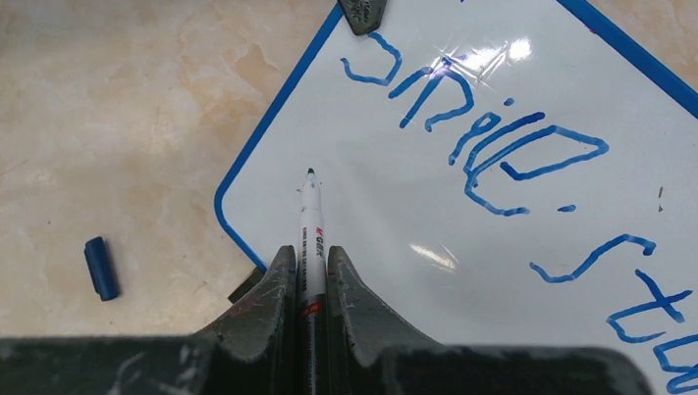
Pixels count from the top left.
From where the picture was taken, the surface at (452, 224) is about 8.1 in away.
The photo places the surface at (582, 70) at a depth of 6.4 in.
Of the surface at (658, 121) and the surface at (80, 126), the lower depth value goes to the surface at (658, 121).
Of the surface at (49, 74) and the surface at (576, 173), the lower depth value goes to the surface at (576, 173).
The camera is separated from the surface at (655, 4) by 15.9 in.
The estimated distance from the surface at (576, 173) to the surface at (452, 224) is 2.3 in.
